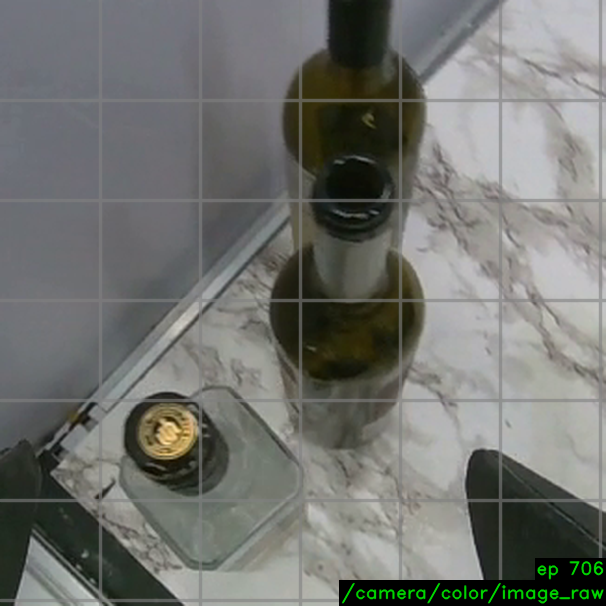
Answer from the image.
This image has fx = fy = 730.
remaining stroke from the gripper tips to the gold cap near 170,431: 0.055 m
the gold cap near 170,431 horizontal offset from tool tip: left 0.030 m
